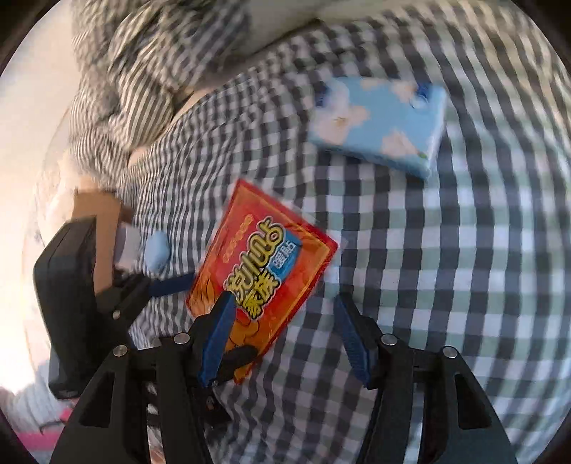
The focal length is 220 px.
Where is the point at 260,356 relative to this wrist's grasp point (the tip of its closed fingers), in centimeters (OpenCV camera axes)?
(-1.8, 4.0, 0.0)

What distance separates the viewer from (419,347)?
0.077 meters

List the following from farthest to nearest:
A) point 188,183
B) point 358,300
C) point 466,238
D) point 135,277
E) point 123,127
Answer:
point 123,127 → point 188,183 → point 135,277 → point 358,300 → point 466,238

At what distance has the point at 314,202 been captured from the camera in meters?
0.128

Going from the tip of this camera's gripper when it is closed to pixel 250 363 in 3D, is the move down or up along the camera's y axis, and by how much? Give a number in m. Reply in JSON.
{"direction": "down", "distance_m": 0.048}

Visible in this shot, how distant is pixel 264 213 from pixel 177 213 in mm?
143

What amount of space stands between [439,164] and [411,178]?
0.017m

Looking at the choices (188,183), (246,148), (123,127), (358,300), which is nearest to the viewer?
(358,300)

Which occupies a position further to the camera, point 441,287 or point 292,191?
point 292,191

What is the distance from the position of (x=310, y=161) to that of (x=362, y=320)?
0.099m

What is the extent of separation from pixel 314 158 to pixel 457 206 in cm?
8.9

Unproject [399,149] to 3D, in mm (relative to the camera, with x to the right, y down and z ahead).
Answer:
(52, -41, 85)

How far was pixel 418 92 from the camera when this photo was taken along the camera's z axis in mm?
75

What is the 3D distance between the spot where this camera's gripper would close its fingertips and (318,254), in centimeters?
3.4

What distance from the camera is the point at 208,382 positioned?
6.3cm

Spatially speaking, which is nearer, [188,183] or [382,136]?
[382,136]

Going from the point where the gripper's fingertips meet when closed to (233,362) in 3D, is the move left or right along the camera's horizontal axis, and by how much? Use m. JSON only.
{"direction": "left", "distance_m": 0.033}

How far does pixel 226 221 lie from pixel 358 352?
0.457 feet

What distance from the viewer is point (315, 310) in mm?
114

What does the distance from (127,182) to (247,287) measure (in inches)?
22.35

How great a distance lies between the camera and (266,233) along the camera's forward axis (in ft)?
0.476

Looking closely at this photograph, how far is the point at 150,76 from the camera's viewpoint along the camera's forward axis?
258 millimetres

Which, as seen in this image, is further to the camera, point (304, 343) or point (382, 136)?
point (304, 343)

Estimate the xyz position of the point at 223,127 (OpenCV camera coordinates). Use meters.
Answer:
(-0.067, -0.120, 0.208)

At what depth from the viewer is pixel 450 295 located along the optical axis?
74 mm

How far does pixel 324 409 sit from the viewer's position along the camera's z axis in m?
0.095

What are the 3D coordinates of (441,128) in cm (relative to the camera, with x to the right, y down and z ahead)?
(7.0, -5.0, 7.0)
